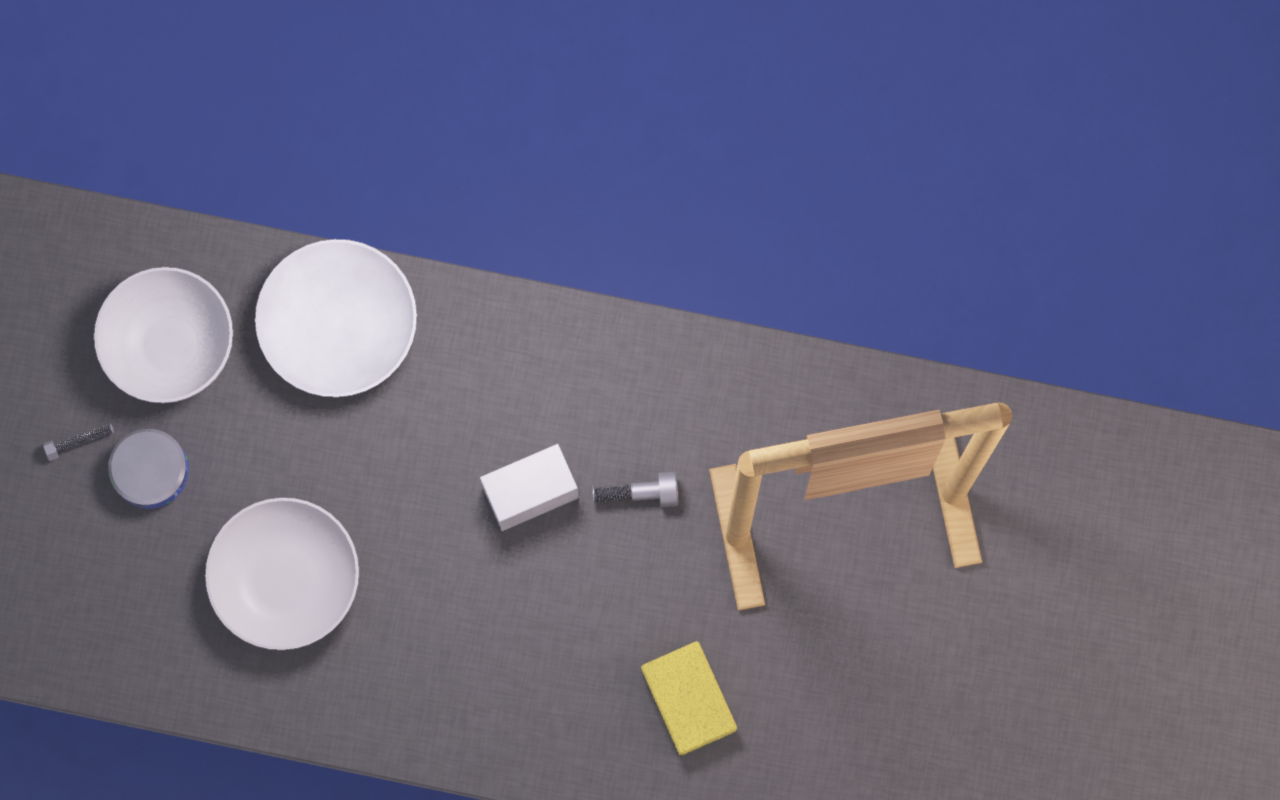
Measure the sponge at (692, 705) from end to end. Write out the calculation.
True size ≈ 10.6 cm
Edges: (669, 654), (709, 743)
Size in pixels = √((709 − 669)² + (743 − 654)²) = 98 px
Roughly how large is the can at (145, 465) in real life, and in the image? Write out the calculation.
True size ≈ 8.9 cm
Edges: (120, 440), (177, 496)
Size in pixels = √((177 − 120)² + (496 − 440)²) = 80 px
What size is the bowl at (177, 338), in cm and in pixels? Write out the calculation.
True size ≈ 15.0 cm
Edges: (97, 318), (229, 351)
Size in pixels = √((229 − 97)² + (351 − 318)²) = 136 px
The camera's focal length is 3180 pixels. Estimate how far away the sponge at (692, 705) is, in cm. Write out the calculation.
Depth = focal length × true size ÷ size in pixels = 3180 × 10.6 ÷ 98 = 344.0 cm
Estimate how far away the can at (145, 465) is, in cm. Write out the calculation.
Depth = focal length × true size ÷ size in pixels = 3180 × 8.9 ÷ 80 = 353.8 cm
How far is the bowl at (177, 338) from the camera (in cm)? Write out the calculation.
Depth = focal length × true size ÷ size in pixels = 3180 × 15.0 ÷ 136 = 350.7 cm
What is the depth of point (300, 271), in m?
3.547
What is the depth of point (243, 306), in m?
3.567
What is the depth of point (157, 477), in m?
3.494
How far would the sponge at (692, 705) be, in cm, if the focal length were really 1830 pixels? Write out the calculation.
Depth = focal length × true size ÷ size in pixels = 1830 × 10.6 ÷ 98 = 197.9 cm
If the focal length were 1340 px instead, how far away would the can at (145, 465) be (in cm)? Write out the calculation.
Depth = focal length × true size ÷ size in pixels = 1340 × 8.9 ÷ 80 = 149.1 cm
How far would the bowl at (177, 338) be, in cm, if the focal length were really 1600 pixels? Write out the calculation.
Depth = focal length × true size ÷ size in pixels = 1600 × 15.0 ÷ 136 = 176.5 cm
